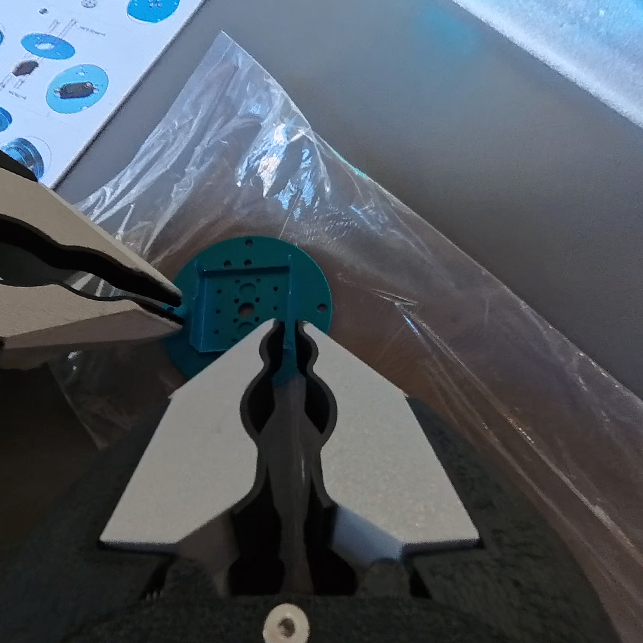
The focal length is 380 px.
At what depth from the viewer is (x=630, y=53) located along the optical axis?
0.225m

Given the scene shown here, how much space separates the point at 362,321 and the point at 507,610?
12.8 centimetres

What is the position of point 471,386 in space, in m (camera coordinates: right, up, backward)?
(0.061, -0.028, -0.159)

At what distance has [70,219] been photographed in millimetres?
141

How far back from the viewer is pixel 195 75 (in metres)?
0.216

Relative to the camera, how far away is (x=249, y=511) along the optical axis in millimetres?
65

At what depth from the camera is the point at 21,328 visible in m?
0.117

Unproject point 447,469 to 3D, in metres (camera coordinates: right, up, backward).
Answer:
(0.025, -0.030, -0.075)

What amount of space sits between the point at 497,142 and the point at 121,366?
214 millimetres

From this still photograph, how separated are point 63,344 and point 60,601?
0.100m

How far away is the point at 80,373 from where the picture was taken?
16.8 cm

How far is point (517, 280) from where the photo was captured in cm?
17.9

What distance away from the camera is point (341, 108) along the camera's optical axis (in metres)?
0.227

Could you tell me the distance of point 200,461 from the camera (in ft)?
0.241

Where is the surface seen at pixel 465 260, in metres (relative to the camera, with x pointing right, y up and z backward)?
(0.063, 0.025, -0.181)
